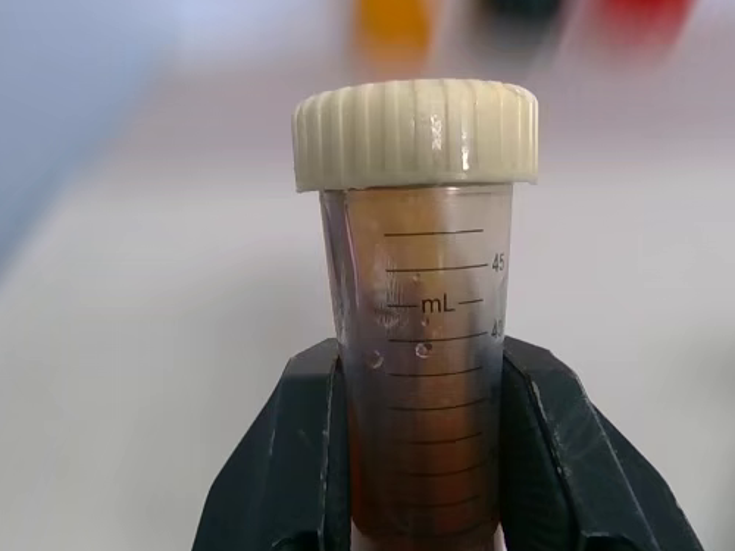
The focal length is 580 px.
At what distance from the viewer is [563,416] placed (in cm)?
7.0

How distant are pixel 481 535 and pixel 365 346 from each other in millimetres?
32

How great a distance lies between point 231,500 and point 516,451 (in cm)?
3.6

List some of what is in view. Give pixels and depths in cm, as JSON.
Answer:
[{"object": "brown tube", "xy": [419, 332], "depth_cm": 7.4}]

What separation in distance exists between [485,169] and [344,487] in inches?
1.69

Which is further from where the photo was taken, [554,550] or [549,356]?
[549,356]

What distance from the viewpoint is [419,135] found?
70 millimetres

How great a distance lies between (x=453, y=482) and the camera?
7.7 centimetres

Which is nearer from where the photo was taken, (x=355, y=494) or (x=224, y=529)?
(x=224, y=529)

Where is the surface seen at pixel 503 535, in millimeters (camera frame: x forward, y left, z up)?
(83, -20, -38)

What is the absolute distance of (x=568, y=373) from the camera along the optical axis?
77 millimetres

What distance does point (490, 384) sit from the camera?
0.257 ft

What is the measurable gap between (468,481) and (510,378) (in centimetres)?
1.5

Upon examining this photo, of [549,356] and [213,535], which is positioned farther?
[549,356]

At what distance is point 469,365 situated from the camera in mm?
76

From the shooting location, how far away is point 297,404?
0.238 feet

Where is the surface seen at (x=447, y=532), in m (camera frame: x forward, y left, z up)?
(0.078, -0.011, -0.035)

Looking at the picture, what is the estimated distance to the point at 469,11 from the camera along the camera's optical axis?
0.439 m
